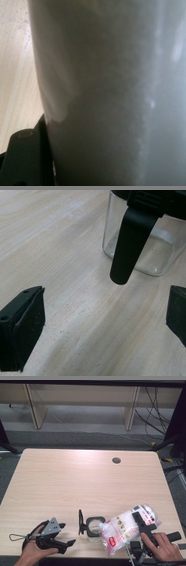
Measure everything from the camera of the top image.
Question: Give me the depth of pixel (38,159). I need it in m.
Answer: about 0.062 metres

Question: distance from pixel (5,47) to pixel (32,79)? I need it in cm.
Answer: about 8.3 centimetres

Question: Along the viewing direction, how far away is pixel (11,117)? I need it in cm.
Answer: about 25.3 centimetres

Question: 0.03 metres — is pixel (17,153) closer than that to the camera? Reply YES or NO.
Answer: NO

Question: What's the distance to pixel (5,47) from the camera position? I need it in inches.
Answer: about 7.7 inches

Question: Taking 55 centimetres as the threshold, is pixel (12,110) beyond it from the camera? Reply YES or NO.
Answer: NO

